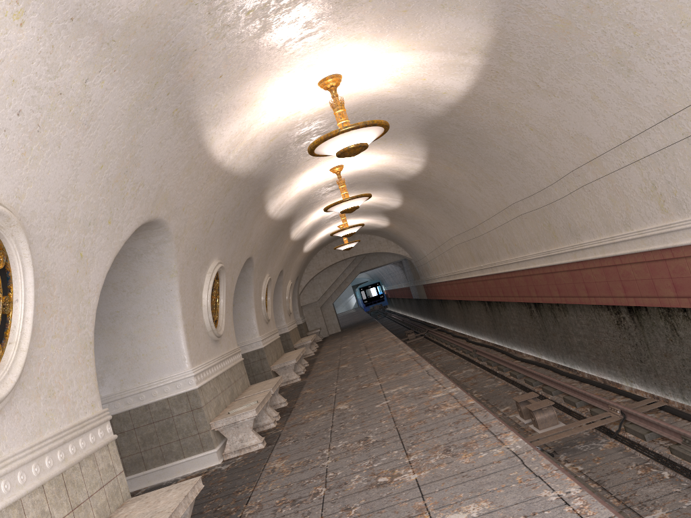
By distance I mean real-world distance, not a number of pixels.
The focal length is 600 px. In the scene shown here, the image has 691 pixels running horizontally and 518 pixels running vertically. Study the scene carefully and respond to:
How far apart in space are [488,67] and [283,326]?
1397 cm

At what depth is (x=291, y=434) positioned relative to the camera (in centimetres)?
787

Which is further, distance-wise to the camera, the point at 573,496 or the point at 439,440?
the point at 439,440

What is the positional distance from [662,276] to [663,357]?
1344 mm

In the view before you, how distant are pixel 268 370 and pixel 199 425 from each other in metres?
6.01

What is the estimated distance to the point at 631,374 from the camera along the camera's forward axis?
8.54 metres

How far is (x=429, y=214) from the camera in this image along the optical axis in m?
16.3

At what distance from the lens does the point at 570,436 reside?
311 inches

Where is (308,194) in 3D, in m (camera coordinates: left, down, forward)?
(0.82, -1.42, 13.17)

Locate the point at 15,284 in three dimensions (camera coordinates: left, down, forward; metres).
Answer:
(2.02, 0.16, 3.68)

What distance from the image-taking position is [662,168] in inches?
234

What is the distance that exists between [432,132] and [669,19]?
518cm

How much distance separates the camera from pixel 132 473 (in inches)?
293

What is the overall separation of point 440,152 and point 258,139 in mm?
4004

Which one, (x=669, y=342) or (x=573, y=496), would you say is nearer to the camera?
(x=573, y=496)

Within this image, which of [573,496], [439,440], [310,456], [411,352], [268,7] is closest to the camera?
[573,496]

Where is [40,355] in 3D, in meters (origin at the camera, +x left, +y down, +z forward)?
(2.05, 0.65, 4.01)

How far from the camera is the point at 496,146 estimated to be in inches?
354

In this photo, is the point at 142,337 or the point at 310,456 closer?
the point at 310,456

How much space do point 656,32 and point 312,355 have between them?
52.3 ft

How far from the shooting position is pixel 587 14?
5.05m

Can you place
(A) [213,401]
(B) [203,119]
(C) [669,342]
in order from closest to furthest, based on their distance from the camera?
(B) [203,119] → (C) [669,342] → (A) [213,401]

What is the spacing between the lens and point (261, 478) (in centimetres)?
610
